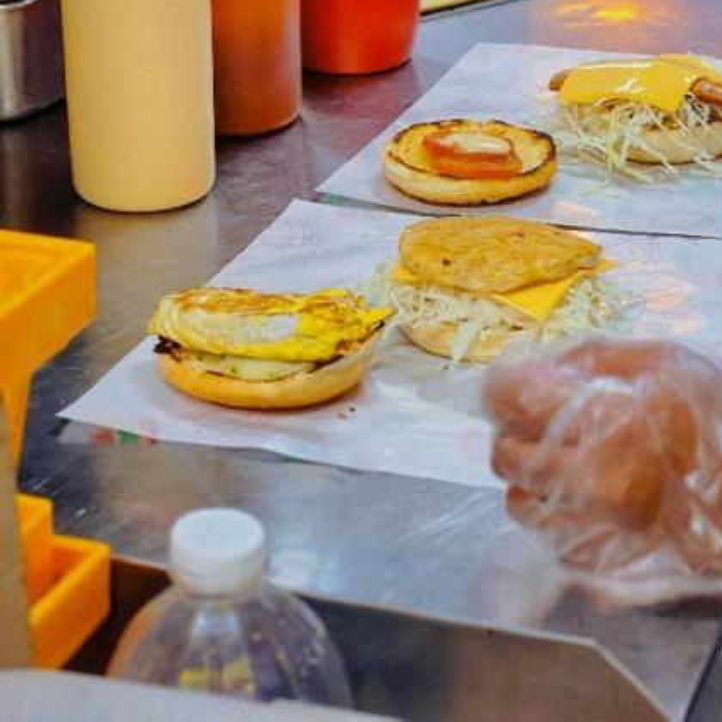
The estimate for the length of the shredded cabbage near (490, 313) is 0.12 meters.
The distance from the camera to the clear plastic glove near (688, 468) comes out to 1.09 meters.
